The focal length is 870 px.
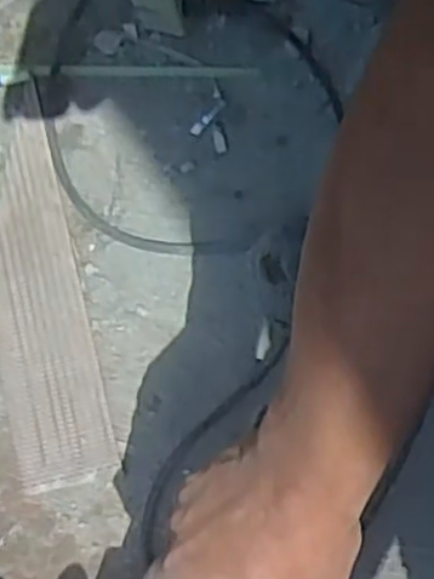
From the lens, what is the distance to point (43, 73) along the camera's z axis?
30.35 inches

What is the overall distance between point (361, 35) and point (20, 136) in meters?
0.297

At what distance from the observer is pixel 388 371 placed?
378mm

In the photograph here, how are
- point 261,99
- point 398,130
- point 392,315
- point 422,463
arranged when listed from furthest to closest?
point 261,99 → point 422,463 → point 392,315 → point 398,130

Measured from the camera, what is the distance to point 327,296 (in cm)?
37.3

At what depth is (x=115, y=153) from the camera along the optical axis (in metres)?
0.745

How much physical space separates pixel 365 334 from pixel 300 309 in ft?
0.104

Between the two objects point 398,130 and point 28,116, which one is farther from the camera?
point 28,116

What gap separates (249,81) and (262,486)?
443 millimetres

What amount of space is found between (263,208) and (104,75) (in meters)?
0.185

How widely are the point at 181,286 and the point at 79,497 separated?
0.185m

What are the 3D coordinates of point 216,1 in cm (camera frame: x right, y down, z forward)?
(-0.1, -24.4, 78.5)

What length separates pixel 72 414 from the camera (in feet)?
2.108

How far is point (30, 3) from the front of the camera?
79.8 cm

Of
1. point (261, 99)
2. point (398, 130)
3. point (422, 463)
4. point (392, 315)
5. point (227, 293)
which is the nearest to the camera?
point (398, 130)

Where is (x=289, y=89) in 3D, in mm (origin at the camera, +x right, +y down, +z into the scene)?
(60, -167, 762)

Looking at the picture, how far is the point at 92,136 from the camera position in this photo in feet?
2.468

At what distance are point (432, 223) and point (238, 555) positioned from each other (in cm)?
18.4

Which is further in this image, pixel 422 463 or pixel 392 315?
pixel 422 463

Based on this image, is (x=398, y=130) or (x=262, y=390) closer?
(x=398, y=130)

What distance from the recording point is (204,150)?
741 millimetres

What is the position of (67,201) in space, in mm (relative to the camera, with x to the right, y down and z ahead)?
(-122, -70, 721)

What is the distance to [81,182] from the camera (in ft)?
2.405
